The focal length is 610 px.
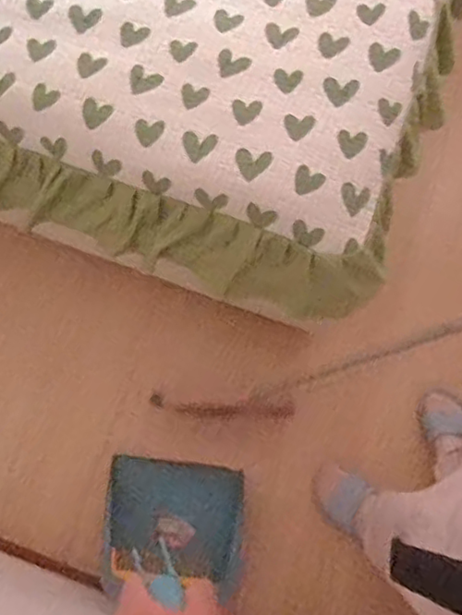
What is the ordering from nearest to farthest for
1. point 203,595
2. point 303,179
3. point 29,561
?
point 203,595 < point 303,179 < point 29,561

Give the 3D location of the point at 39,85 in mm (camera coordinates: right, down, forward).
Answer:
(-300, -347, 924)

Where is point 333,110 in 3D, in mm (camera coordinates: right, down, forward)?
(155, -300, 925)

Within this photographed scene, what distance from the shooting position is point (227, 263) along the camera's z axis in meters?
1.03

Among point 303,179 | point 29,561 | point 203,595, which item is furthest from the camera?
point 29,561

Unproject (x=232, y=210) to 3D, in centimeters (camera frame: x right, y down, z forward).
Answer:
(0.2, -15.0, 93.4)

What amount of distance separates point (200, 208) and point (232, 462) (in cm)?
57.7

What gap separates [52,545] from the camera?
48.40 inches

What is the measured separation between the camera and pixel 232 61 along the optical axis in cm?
93.9

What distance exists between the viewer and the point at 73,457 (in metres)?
1.29

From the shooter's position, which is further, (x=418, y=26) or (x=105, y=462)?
(x=105, y=462)

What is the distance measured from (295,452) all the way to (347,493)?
0.417 ft

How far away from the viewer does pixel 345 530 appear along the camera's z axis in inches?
49.15

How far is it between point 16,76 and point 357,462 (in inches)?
37.86

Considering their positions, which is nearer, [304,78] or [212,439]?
[304,78]

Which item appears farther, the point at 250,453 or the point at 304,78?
the point at 250,453

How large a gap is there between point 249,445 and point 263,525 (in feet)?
0.51

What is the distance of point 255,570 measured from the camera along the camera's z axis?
3.969ft

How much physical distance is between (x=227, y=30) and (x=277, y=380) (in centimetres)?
71.0

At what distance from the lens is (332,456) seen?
1.28 m

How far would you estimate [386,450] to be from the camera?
127.8 centimetres

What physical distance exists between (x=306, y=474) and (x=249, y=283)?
0.46 meters

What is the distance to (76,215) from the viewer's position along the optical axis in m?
1.05
